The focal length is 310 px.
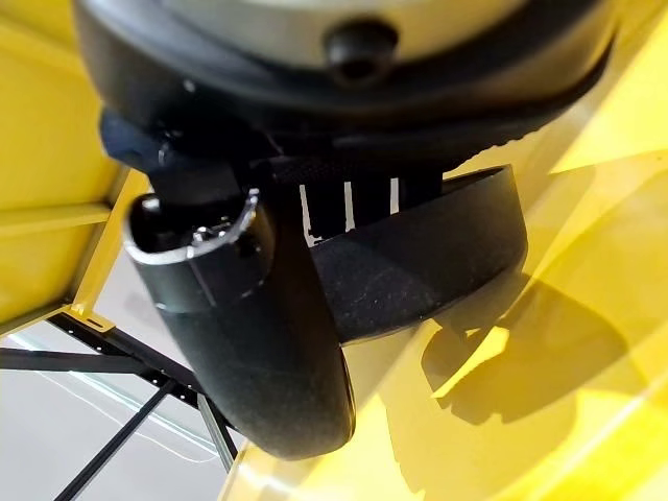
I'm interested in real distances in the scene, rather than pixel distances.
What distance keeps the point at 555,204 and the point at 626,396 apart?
0.249 feet

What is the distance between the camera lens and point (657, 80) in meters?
0.108

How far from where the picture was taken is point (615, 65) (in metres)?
0.130

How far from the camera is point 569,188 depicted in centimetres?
12.0

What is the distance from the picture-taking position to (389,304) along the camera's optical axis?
7.7 centimetres

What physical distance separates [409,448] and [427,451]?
1.1cm

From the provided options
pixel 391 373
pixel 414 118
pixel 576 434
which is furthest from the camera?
pixel 391 373

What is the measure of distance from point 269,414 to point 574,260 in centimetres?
10.1

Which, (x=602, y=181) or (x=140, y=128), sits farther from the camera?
(x=602, y=181)

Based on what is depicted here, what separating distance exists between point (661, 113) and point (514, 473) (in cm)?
12.1

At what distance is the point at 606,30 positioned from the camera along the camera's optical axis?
0.159ft

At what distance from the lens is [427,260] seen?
79mm

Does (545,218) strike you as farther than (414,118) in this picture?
Yes

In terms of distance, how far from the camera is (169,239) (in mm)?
61

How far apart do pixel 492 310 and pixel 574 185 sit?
0.056 meters

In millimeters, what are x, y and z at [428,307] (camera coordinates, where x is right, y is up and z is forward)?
(24, -12, 79)

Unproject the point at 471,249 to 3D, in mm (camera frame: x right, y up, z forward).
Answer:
(35, 3, 81)

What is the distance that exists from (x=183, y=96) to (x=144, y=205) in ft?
0.078

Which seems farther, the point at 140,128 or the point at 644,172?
the point at 644,172

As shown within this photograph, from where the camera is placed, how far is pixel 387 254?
7.7 cm

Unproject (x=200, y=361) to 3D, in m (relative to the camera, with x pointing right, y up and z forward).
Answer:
(-0.026, -0.020, 0.063)

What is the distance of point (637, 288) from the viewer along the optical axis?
0.080m

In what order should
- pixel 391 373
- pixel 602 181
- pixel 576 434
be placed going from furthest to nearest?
pixel 391 373, pixel 602 181, pixel 576 434
